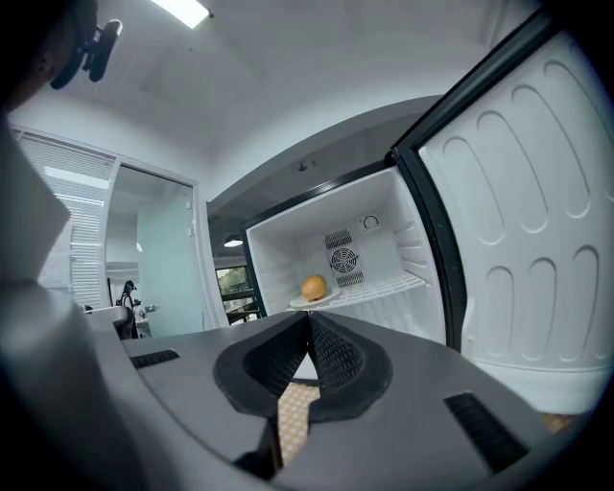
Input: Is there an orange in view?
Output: Yes
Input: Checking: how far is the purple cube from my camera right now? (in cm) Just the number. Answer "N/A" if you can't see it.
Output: N/A
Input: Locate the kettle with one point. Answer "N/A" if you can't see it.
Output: N/A
